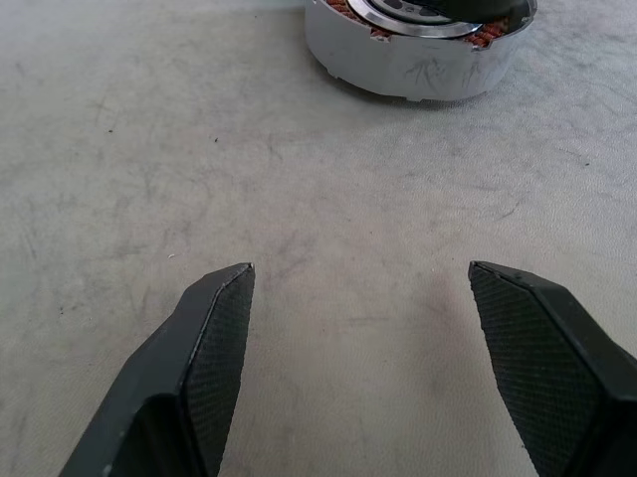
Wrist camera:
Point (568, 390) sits 0.06m from the camera.
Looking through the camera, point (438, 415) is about 0.09m away.
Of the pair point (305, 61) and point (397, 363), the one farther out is point (305, 61).
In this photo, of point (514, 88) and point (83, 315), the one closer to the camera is point (83, 315).
